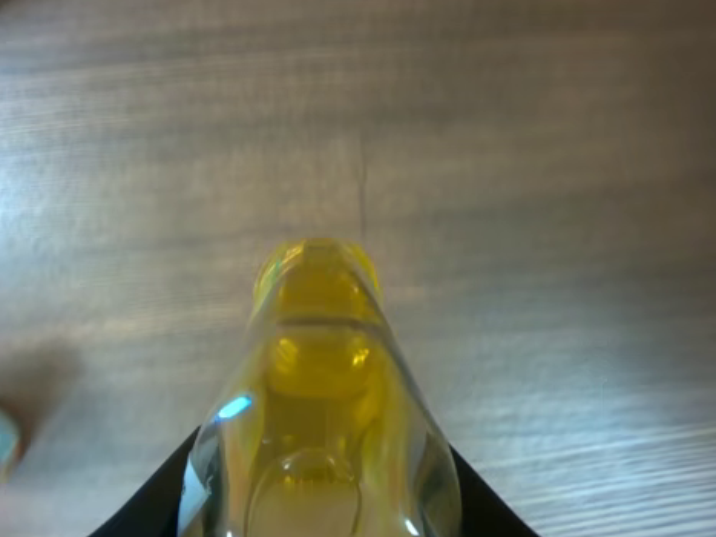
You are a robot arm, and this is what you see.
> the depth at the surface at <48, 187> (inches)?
approximately 10 inches
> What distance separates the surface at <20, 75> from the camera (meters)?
approximately 0.25 meters
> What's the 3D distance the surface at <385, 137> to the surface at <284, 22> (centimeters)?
approximately 8 centimeters
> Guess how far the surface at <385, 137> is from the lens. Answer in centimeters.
approximately 28 centimeters
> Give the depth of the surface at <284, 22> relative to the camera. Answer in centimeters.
approximately 26 centimeters
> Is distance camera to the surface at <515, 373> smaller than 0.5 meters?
yep
